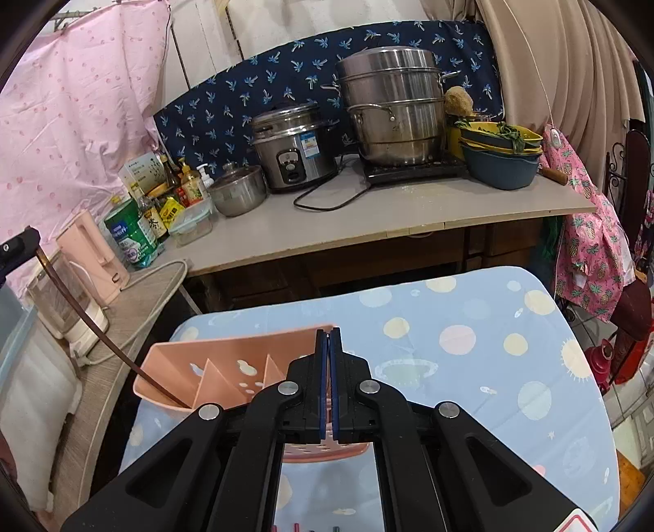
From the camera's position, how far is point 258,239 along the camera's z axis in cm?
56.2

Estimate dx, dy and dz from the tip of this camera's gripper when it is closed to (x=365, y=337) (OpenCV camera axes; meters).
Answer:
(0.048, 0.046, 0.201)

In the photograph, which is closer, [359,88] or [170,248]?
[359,88]

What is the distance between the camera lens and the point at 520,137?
376mm

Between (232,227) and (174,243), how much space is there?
25.0 centimetres

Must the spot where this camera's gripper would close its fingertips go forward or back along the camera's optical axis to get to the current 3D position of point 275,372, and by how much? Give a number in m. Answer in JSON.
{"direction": "forward", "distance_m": 0.067}

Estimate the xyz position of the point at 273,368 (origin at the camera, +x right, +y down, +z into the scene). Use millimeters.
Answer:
(-45, 77, 195)

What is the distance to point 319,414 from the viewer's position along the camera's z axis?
6.9 centimetres

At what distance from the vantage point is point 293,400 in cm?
7.2

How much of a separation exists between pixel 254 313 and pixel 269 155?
489 mm

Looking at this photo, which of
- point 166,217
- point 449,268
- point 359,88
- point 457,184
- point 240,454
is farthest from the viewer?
point 166,217

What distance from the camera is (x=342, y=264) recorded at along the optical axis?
636mm

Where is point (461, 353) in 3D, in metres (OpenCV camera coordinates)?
(0.160, 0.095, 0.266)

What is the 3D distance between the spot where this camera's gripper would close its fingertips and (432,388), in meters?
0.19

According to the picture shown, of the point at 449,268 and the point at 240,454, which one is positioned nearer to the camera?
the point at 240,454

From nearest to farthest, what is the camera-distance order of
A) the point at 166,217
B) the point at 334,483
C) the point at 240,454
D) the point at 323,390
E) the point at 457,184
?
the point at 240,454
the point at 323,390
the point at 334,483
the point at 457,184
the point at 166,217

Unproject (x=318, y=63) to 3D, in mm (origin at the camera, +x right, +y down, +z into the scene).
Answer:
(-39, -763, 680)

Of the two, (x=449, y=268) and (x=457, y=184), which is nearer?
(x=457, y=184)

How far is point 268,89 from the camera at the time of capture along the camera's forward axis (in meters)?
0.75

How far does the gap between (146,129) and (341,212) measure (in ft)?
3.18

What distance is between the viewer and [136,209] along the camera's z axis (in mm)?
587

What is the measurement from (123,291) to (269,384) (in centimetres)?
60.3

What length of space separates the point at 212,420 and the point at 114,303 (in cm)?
67.1

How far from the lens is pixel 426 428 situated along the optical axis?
2.44 inches

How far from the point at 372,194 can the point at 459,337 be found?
428 mm

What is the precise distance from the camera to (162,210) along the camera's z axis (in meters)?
0.77

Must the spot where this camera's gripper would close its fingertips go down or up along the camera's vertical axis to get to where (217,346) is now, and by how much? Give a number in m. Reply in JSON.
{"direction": "down", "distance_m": 0.024}
